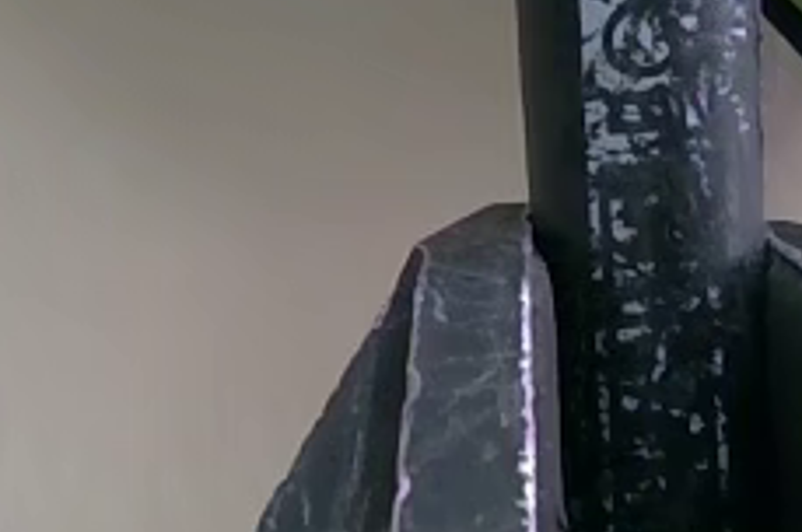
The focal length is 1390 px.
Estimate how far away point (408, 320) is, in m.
0.079
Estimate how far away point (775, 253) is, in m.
0.090
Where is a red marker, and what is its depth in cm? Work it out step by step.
Position in the image: (639, 68)
Edge pixels: (531, 196), (762, 186)
Apparent size = √((762 − 531)² + (196 − 186)²) = 231 px
True size ≈ 1.5 cm
Depth = focal length × true size ÷ apparent size = 1390 × 1.5 ÷ 231 = 9.0 cm
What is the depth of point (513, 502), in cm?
6.3
